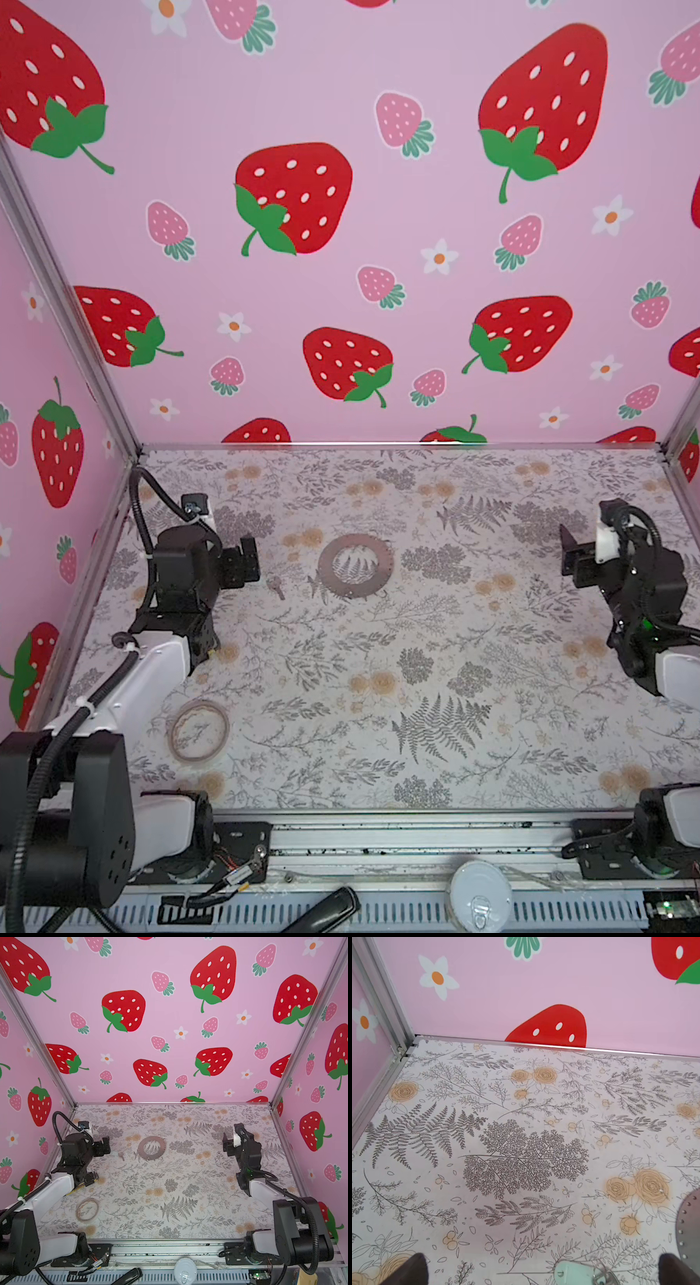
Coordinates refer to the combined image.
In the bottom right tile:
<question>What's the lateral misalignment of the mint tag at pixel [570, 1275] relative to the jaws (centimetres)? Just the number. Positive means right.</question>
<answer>2.6</answer>
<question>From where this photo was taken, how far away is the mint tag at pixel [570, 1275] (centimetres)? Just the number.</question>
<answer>22.7</answer>
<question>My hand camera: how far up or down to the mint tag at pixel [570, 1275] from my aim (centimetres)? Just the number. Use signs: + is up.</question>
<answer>-13.0</answer>
